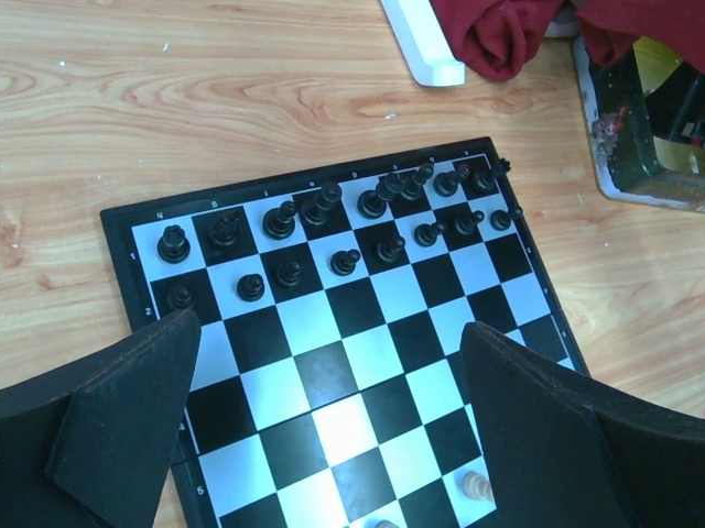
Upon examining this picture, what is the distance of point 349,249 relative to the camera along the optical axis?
0.984 ft

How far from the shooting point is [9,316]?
237 mm

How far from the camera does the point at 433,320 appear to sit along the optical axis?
0.308m

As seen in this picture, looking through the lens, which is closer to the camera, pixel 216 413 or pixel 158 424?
pixel 158 424

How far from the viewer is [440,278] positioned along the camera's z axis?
12.54 inches

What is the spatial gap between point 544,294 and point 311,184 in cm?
18.5

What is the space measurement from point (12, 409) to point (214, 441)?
0.190 metres

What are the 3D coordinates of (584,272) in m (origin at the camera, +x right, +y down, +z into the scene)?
(0.186, 0.007, 0.390)

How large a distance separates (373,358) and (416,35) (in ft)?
0.813

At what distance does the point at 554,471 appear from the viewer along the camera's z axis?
0.088 m

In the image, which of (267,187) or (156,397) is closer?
(156,397)

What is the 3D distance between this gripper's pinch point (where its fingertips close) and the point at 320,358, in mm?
131

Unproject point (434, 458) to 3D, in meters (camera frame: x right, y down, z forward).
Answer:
(0.048, 0.116, 0.283)

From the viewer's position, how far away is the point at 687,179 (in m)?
0.379

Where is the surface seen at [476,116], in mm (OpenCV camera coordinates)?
(100, -121, 393)

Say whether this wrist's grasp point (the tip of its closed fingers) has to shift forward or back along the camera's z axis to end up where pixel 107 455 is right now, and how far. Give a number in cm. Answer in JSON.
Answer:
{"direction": "back", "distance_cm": 6.0}

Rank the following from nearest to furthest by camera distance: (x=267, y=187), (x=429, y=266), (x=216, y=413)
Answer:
1. (x=216, y=413)
2. (x=267, y=187)
3. (x=429, y=266)

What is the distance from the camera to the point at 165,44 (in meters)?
0.310

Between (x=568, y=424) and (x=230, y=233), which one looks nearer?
(x=568, y=424)

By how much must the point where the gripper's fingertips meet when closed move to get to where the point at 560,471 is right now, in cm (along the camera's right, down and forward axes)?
(4.5, 1.7, -6.3)

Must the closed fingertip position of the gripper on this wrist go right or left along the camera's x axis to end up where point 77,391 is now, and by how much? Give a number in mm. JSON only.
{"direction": "left", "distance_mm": 40}

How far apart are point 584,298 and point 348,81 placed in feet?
0.816

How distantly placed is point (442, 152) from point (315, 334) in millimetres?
167

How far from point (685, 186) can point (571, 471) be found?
40.4cm

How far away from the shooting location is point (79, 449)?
78 mm

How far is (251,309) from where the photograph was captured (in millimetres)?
268

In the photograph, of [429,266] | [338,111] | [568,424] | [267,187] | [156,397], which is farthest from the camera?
[338,111]
